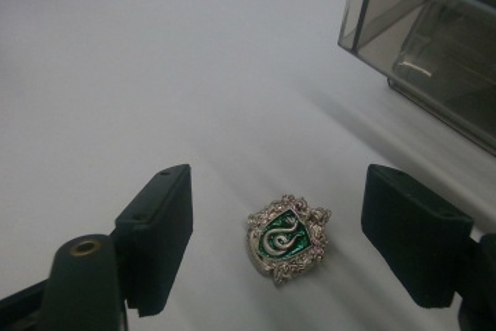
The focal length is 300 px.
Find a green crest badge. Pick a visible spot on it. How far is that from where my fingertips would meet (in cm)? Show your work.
Where the fingertips would meet: at (269, 182), depth ≈ 11.2 cm
Green crest badge: at (285, 236), depth ≈ 12.9 cm
Ahead = object depth − fingertip depth = 12.9 − 11.2 = 1.7 cm
Right of the fingertips ≈ 0.8 cm
Down from the fingertips ≈ 2.4 cm
Straight-line distance = √(ahead² + right² + down²) = √(1.7² + 0.8² + 2.4²) = 3.0 cm
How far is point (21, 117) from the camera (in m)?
0.183
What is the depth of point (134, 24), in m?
0.226
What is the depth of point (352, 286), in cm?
12.8
